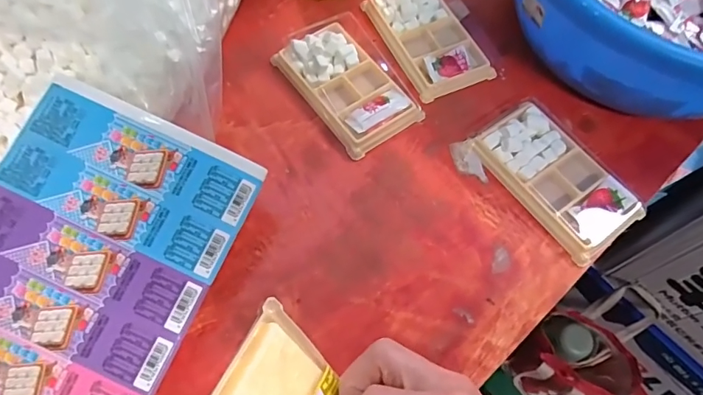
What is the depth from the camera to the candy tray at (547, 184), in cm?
39.2
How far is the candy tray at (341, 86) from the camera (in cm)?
42.8
